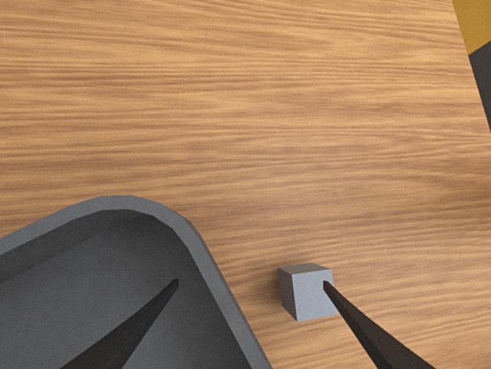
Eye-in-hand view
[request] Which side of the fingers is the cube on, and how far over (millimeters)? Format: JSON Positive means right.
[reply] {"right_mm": 39}
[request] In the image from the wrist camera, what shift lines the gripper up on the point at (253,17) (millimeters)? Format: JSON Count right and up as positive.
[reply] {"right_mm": 3, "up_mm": 228}
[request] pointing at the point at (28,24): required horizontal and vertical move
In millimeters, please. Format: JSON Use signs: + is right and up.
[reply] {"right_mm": -186, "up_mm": 190}
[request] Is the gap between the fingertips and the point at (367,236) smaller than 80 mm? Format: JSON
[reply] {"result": false}
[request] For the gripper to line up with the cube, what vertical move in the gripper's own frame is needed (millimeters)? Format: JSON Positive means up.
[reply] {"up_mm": -19}
